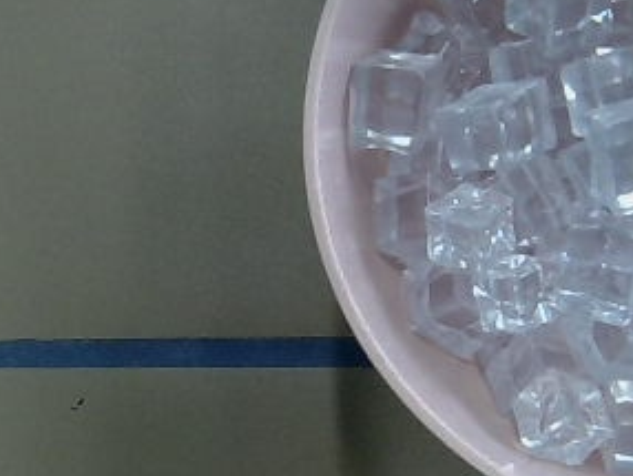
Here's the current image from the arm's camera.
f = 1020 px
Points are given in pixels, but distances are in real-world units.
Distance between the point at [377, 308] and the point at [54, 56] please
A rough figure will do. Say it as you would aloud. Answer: Seventeen centimetres
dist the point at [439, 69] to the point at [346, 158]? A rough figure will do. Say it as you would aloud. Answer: Four centimetres
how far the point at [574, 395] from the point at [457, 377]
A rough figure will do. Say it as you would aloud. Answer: Three centimetres
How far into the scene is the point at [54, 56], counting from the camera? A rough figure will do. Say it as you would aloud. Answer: Thirty-seven centimetres
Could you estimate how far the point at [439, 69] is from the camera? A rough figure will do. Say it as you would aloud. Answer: Thirty centimetres
